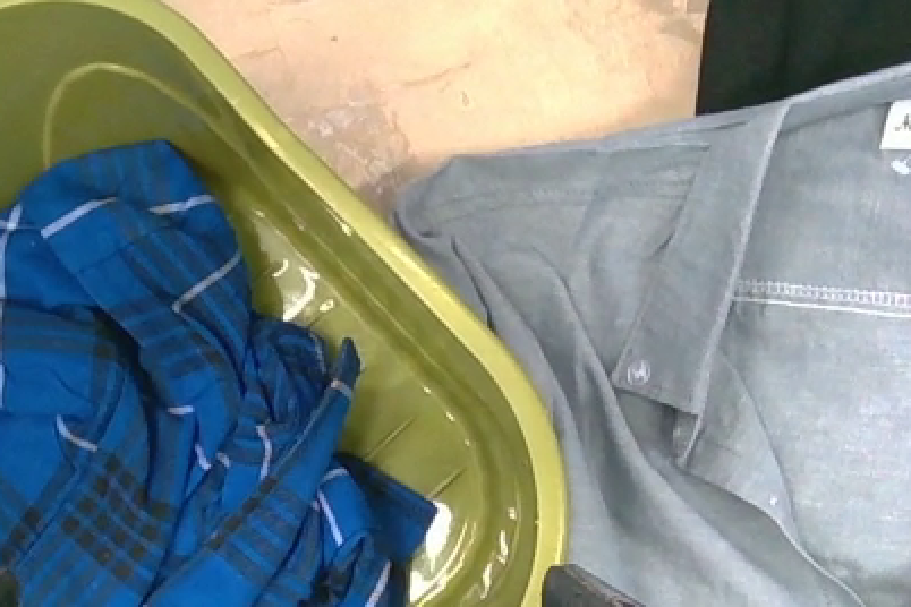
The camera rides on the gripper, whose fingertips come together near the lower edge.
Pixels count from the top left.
Could you work out how far sideways the hand must move to line up with the blue plaid garment at pixel column 44, row 499? No need to be exact. Left by 11cm.
